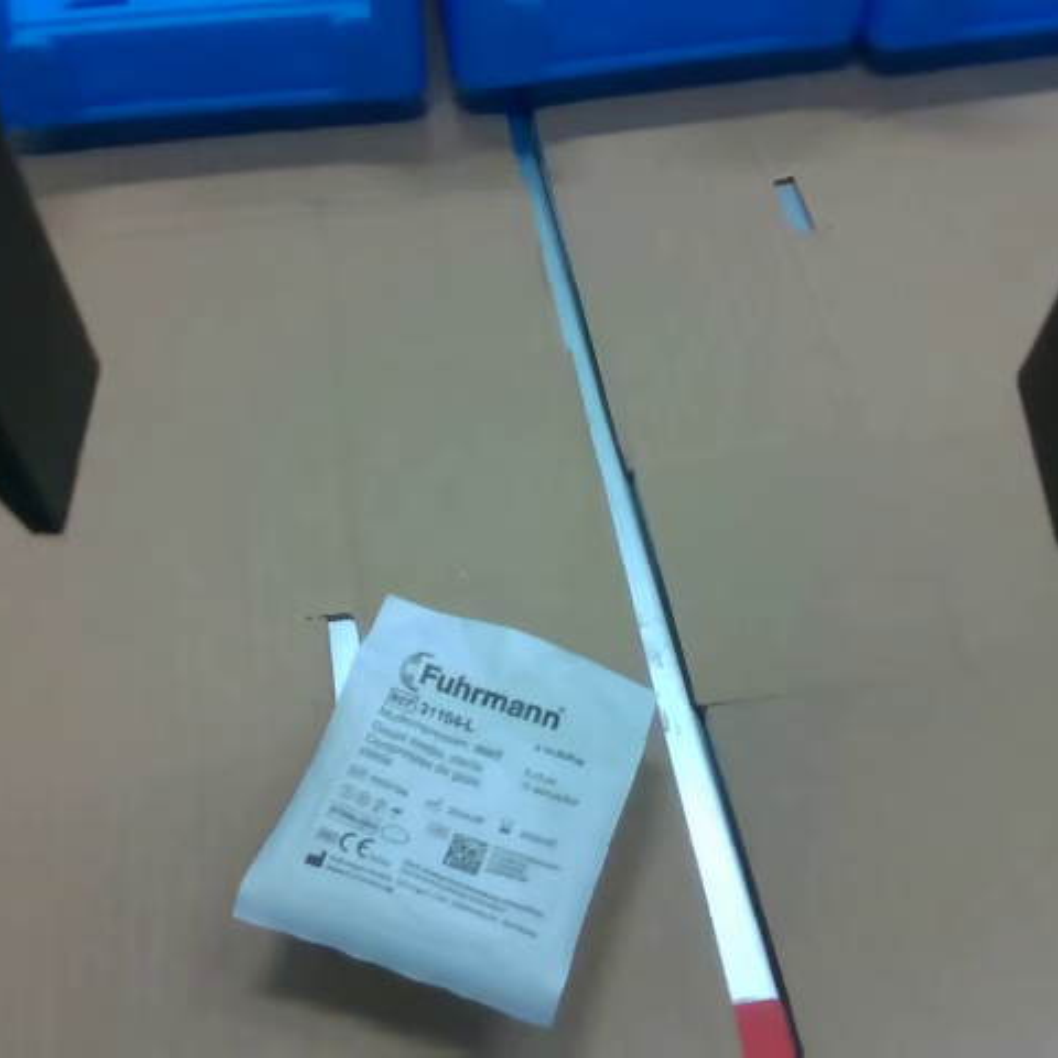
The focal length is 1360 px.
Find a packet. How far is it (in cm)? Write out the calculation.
Position in the image: (450, 803)
Edge pixels: (391, 969), (512, 629)
Apparent size = √((512 − 391)² + (969 − 629)²) = 361 px
Physical size ≈ 8.4 cm
Depth = focal length × physical size ÷ apparent size = 1360 × 8.4 ÷ 361 = 31.6 cm
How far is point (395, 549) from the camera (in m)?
0.386
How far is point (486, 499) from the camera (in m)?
0.396
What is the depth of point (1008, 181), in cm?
47.7
